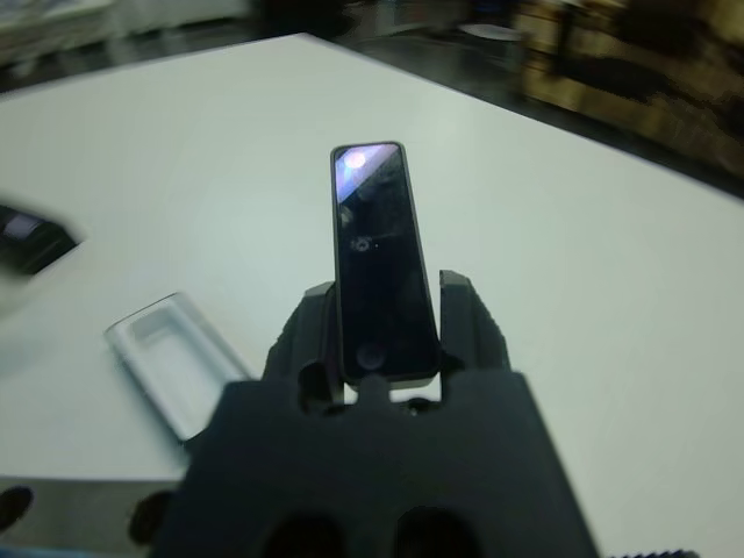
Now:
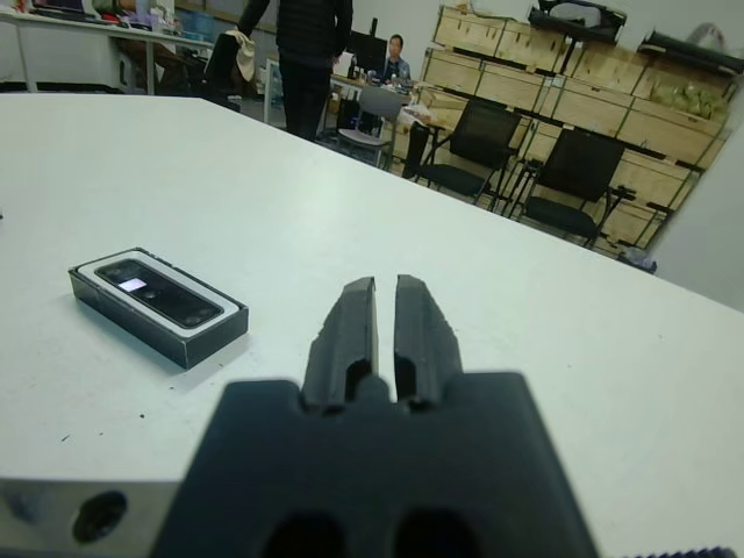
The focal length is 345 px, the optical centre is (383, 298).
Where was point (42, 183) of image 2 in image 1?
[123, 187]
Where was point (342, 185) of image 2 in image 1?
[435, 144]
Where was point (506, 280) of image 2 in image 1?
[643, 310]
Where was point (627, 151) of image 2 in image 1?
out of view
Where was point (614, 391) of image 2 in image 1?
out of view
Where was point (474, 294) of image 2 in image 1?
[582, 341]
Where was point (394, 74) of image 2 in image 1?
out of view
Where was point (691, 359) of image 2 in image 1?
out of view
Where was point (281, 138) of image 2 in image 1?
[376, 76]
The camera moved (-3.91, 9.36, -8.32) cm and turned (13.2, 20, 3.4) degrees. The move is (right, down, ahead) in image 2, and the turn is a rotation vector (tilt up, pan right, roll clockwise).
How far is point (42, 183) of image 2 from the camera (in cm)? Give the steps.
Match in image 1: (123, 187)
Lens distortion: too large to triangulate
Depth by eye ≈ 34.4 cm
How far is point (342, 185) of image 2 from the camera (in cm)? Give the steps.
Match in image 1: (435, 144)
Lens distortion: small
Without the rotation = (435, 144) rotated by (-13.2, -20, -3.4) degrees = (307, 232)
Shift in y = 232 − 185 = 47 px
Pixels from centre = 232 − 298 = -66 px
Depth = (focal length × move down − pixels from centre × move ahead) / shift = (345 × 9.36 − (-66) × (-8.32)) / 47 = (3229.2 − 549.12) / 47 = 2680.08 / 47 = 57.0 cm
